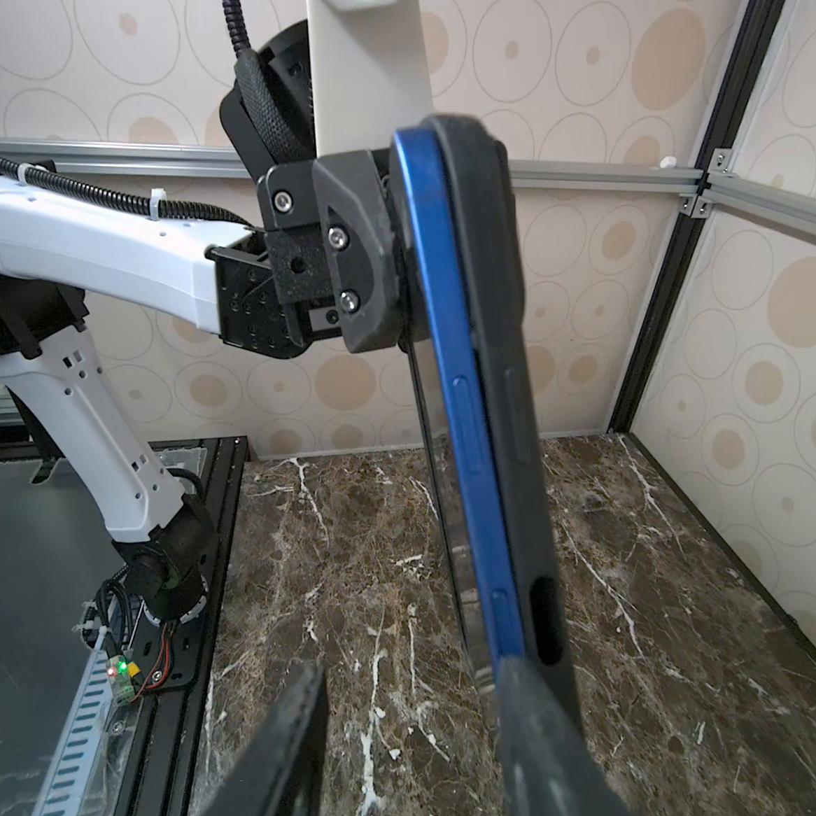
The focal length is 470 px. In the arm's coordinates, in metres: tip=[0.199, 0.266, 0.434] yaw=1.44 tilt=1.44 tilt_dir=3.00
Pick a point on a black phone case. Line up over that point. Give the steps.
Black phone case: pixel (505, 348)
Going straight down, the gripper lands: below the image
Gap right in the image: about 0.014 m
Gap up in the image: about 0.029 m
Image right, in the arm's axes = (cos(yaw), sin(yaw)) = (cos(1.44), sin(1.44)) = (0.130, 0.991)
Image up, in the arm's axes = (-sin(yaw), cos(yaw)) = (-0.991, 0.130)
Move = gap right * image right + gap up * image up = 0.014 * (0.130, 0.991) + 0.029 * (-0.991, 0.130) = (-0.027, 0.018) m
Goal = tip + move = (0.199, 0.266) + (-0.027, 0.018) = (0.172, 0.284) m
Length of the move = sqrt((-0.027)^2 + 0.018^2) = 0.032 m
Lined up to begin with (within 0.02 m)? 0.032 >= 0.02, so no
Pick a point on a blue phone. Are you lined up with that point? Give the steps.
Blue phone: pixel (461, 406)
Going straight down, the gripper lands: below the image
Gap right in the image: about 0.007 m
Gap up in the image: about 0.023 m
Image right, in the arm's axes = (cos(yaw), sin(yaw)) = (cos(1.44), sin(1.44)) = (0.130, 0.991)
Image up, in the arm's axes = (-sin(yaw), cos(yaw)) = (-0.991, 0.130)
Move = gap right * image right + gap up * image up = 0.007 * (0.130, 0.991) + 0.023 * (-0.991, 0.130) = (-0.022, 0.010) m
Goal = tip + move = (0.199, 0.266) + (-0.022, 0.010) = (0.177, 0.276) m
Length of the move = sqrt((-0.022)^2 + 0.010^2) = 0.024 m
Lined up (within 0.02 m)? 0.024 >= 0.02, so no
